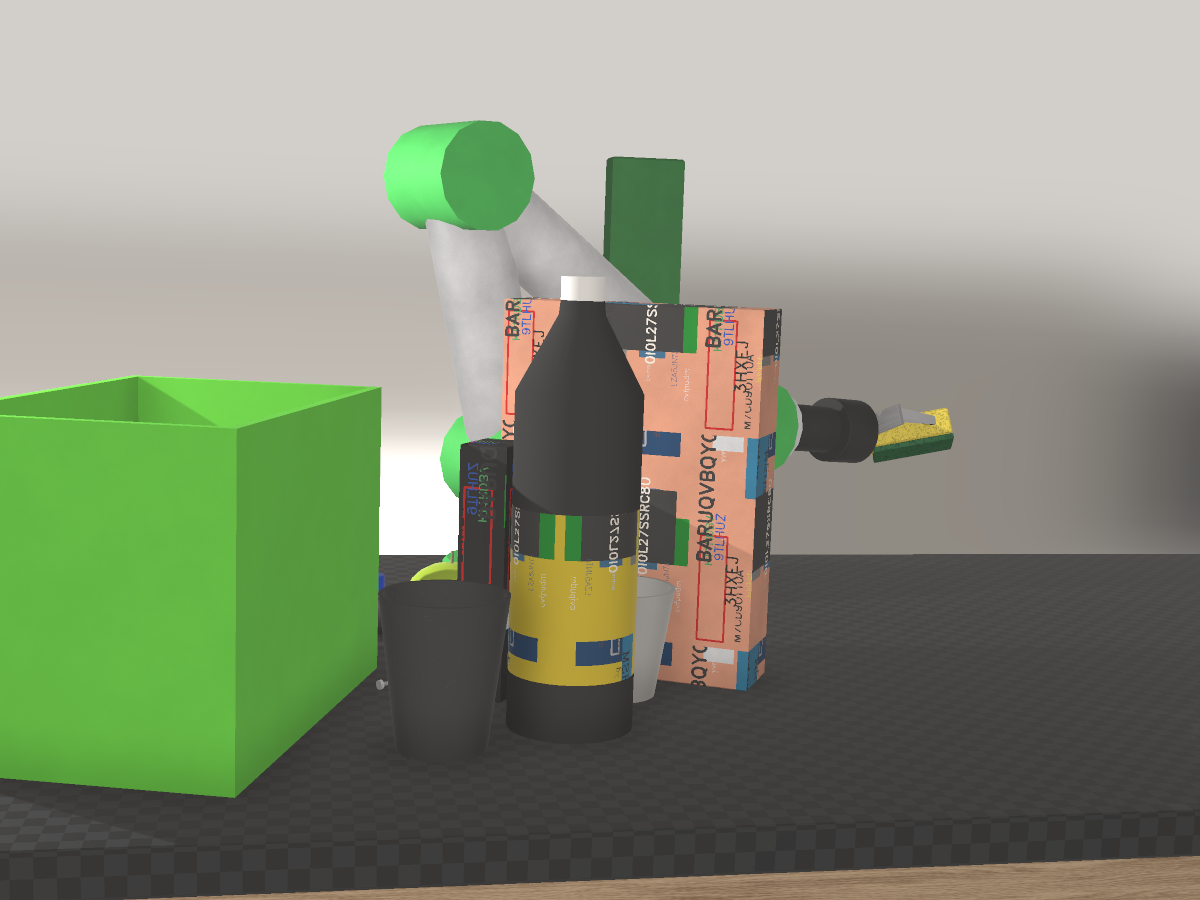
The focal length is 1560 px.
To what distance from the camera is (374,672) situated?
47.38 inches

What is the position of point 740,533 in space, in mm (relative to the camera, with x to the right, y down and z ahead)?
(106, 63, 1174)

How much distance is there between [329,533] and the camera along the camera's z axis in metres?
1.079

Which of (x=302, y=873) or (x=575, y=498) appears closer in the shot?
(x=302, y=873)

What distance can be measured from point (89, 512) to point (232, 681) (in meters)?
0.130

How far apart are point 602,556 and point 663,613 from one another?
12.6 centimetres

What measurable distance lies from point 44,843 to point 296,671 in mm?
217

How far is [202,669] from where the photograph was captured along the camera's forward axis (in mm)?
916

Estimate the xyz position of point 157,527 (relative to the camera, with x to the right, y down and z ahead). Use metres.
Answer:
(-0.258, 0.045, 0.909)

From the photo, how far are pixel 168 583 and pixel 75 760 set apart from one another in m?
0.126

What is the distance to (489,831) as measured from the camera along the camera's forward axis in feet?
2.897

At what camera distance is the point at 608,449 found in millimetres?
1025

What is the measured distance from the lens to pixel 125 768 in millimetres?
930

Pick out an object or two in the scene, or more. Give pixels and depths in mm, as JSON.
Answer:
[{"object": "sponge", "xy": [915, 438], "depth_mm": 1768}]

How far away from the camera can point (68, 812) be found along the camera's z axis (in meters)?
0.890

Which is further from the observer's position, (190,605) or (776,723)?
(776,723)

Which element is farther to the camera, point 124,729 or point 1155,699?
point 1155,699

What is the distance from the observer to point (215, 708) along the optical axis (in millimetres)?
917
